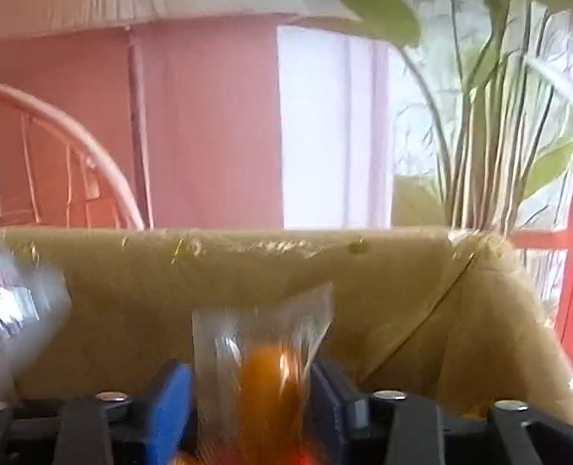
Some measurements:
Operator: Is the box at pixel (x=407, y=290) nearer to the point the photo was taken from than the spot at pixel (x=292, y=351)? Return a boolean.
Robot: False
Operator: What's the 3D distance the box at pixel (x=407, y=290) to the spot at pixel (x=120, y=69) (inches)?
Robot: 10 in.
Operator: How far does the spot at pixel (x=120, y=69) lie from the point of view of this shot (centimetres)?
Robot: 39 cm.
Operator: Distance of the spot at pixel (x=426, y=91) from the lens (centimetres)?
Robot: 43 cm.
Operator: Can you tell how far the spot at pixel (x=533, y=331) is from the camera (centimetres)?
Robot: 20 cm.
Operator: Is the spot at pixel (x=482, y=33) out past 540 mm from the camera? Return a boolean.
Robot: False
